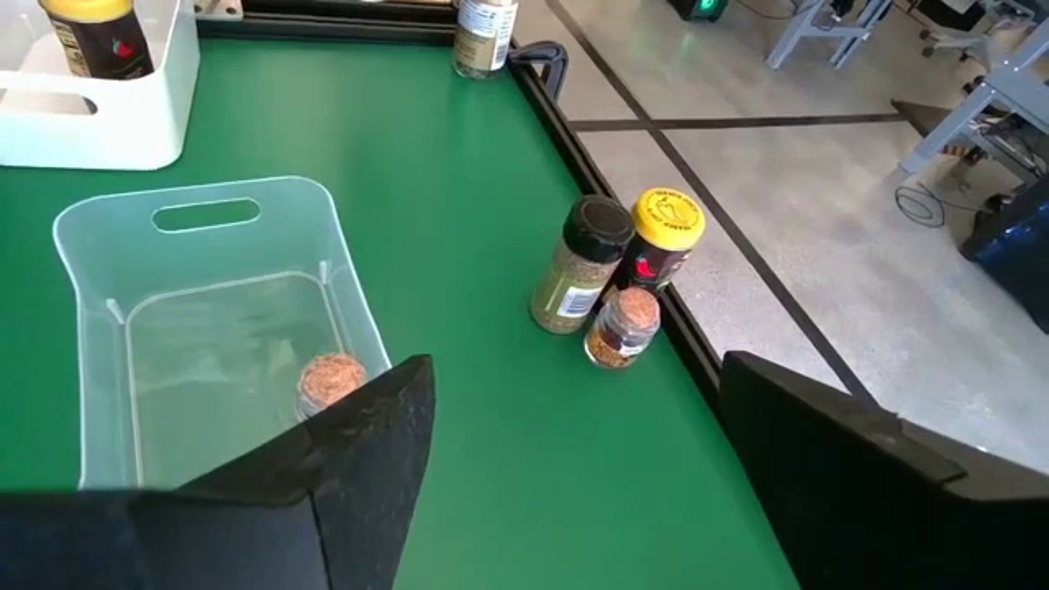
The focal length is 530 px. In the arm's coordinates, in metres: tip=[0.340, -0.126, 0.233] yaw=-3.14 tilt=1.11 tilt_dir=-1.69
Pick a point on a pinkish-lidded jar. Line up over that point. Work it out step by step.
Pinkish-lidded jar: pixel (330, 381)
Where the gripper would land: below the image
Error right in the image ≈ -0.074 m
Error up in the image ≈ 0.094 m
Image right, in the arm's axes = (cos(yaw), sin(yaw)) = (cos(-3.14), sin(-3.14)) = (-1.000, -0.002)
Image up, in the arm's axes = (-sin(yaw), cos(yaw)) = (0.002, -1.000)
Move = error right · image right + error up · image up = -0.074 · (-1.000, -0.002) + 0.094 · (0.002, -1.000) = (0.074, -0.094) m
Target = tip + move = (0.340, -0.126) + (0.074, -0.094) = (0.414, -0.220) m
Distance to move = √(0.074² + (-0.094)²) = 0.120 m
Lined up already (within 0.02 m)? 0.120 ≥ 0.02, so no
